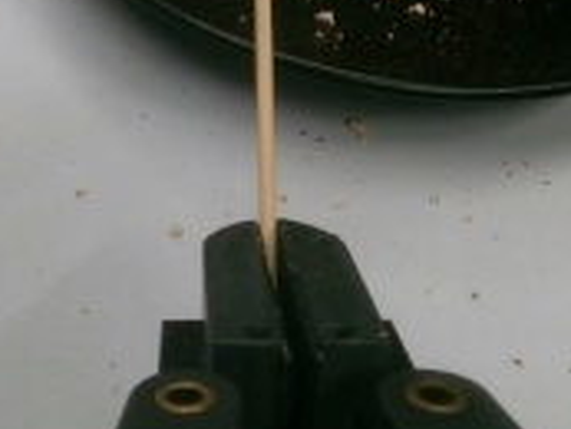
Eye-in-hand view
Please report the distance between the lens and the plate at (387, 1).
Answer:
Depth: 20.2 centimetres.
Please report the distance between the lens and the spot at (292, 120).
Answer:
Depth: 18.6 centimetres.
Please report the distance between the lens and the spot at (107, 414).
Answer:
Depth: 13.3 centimetres.
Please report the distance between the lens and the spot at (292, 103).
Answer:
Depth: 18.9 centimetres.
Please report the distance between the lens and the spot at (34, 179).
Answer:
Depth: 16.0 centimetres.
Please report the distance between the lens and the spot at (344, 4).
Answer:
Depth: 19.7 centimetres.
